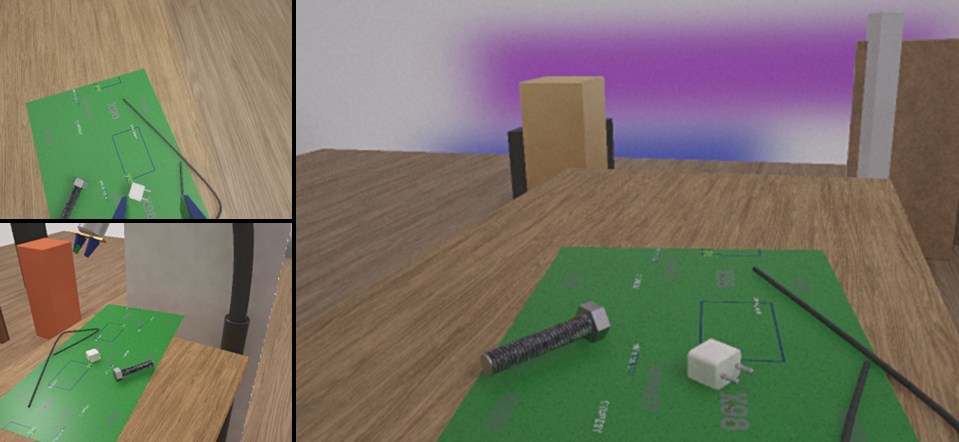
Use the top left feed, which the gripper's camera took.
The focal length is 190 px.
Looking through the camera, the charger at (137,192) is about 39.2 cm away.
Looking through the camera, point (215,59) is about 158.4 cm away.
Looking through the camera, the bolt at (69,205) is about 37.2 cm away.
